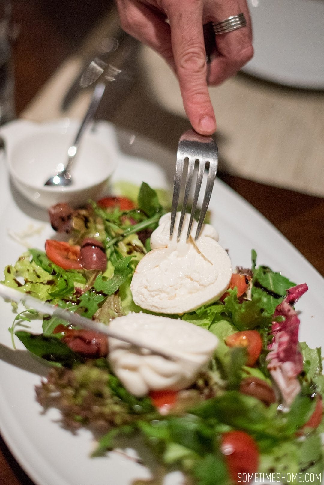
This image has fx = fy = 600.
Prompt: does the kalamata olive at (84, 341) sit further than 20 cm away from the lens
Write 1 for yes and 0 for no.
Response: 1

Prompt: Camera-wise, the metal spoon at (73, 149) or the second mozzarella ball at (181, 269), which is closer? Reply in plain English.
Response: Checking the metal spoon at (73, 149) against the second mozzarella ball at (181, 269), the one with less depth is the second mozzarella ball.

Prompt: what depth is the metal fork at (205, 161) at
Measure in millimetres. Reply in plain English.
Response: The metal fork at (205, 161) sits 365 mm from the camera.

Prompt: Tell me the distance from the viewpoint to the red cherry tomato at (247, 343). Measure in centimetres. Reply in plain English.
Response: The red cherry tomato at (247, 343) is at a depth of 33.7 cm.

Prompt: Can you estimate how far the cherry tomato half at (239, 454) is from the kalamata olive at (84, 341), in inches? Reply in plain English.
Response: In the real scene, the kalamata olive at (84, 341) and the cherry tomato half at (239, 454) are separated by 3.9 in, point to point.

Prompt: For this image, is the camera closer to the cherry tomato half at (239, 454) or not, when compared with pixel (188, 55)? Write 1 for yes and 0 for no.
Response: 1

